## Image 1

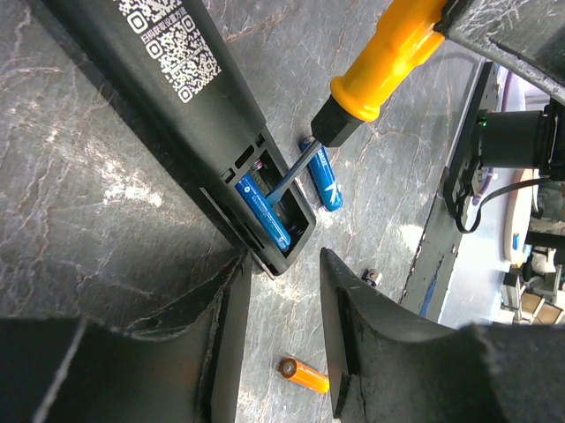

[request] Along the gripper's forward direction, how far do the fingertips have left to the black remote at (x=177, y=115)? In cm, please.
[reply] 0.7 centimetres
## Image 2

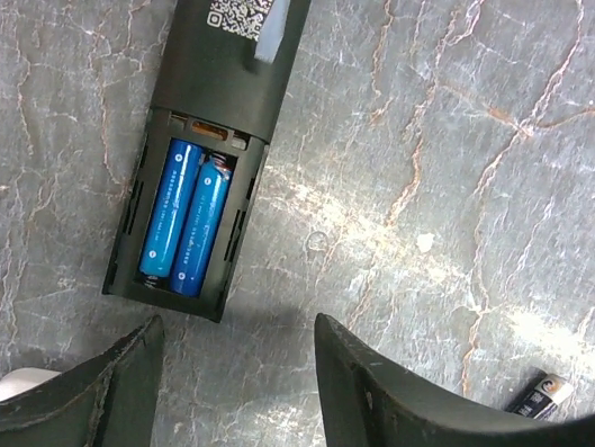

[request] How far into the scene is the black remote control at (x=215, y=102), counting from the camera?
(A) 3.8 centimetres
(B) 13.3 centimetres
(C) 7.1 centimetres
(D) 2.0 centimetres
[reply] B
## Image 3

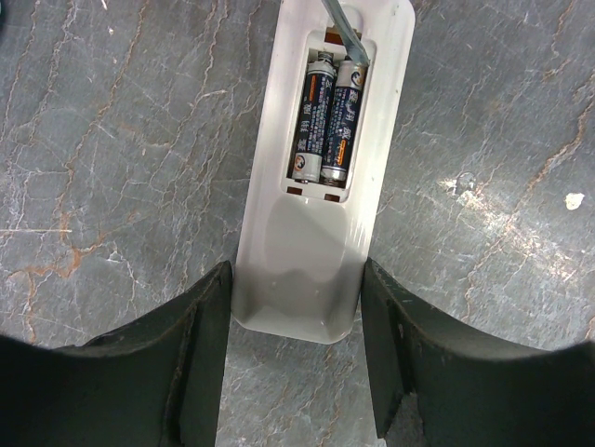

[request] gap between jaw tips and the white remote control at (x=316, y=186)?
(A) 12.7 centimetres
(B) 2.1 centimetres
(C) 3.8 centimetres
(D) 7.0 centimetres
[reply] C
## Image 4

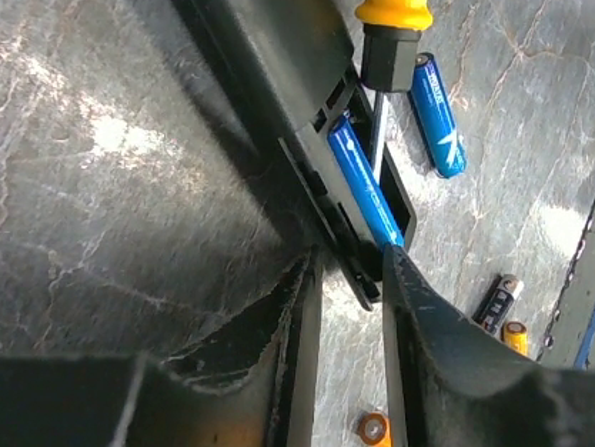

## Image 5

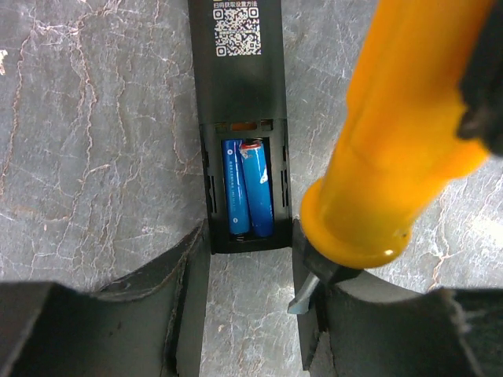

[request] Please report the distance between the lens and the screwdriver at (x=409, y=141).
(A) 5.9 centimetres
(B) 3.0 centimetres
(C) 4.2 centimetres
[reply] C
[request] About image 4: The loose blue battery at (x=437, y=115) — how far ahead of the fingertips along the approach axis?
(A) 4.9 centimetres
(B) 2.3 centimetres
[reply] A
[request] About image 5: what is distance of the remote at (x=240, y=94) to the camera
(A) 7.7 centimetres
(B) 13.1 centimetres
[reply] B
